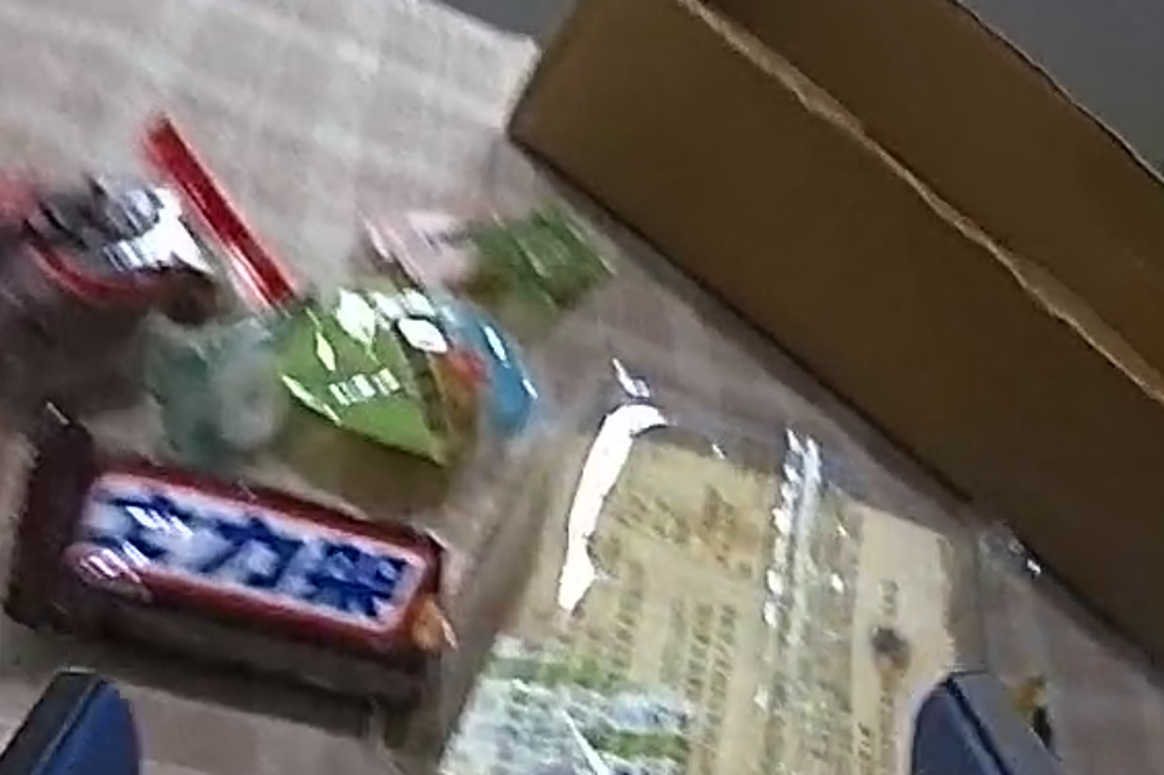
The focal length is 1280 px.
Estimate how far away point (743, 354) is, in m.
0.33
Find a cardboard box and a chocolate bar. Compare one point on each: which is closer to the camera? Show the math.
Cardboard box: pixel (761, 94), depth: about 29.9 cm
Chocolate bar: pixel (257, 579), depth: about 18.9 cm
Depths: 18.9 < 29.9
Closer to the camera: chocolate bar
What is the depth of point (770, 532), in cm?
20.8
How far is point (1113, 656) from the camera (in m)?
0.32
